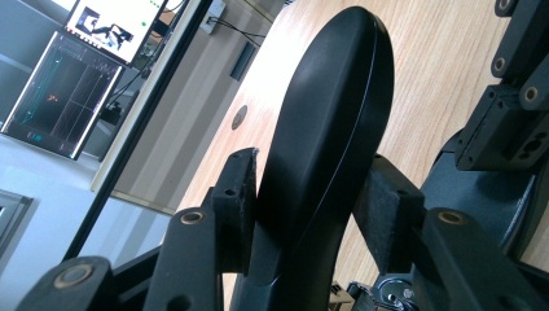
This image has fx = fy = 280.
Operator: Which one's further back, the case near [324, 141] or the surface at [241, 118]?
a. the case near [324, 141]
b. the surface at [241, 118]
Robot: b. the surface at [241, 118]
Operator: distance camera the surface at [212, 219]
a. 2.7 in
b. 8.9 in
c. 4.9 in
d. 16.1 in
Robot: a. 2.7 in
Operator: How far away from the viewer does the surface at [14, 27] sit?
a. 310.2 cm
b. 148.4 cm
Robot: b. 148.4 cm
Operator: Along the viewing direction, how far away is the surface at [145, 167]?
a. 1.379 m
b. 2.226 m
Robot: a. 1.379 m
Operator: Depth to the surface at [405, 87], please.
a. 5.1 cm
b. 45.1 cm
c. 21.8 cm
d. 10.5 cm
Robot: c. 21.8 cm
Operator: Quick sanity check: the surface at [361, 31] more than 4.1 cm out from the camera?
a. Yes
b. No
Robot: a. Yes
